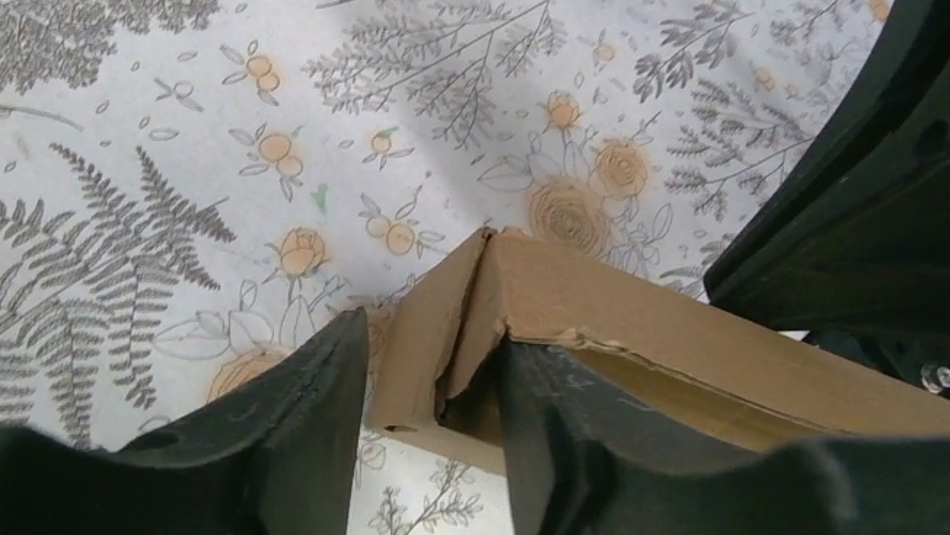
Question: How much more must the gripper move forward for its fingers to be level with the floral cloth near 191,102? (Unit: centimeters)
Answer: Something like 12cm.

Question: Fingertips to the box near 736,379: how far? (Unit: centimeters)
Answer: Roughly 7cm.

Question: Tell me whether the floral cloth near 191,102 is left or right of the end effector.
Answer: Left, no doubt.

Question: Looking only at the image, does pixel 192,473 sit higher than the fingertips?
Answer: No.

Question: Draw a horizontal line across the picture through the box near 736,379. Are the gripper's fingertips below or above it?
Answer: In the picture, the gripper's fingertips are above the box near 736,379.

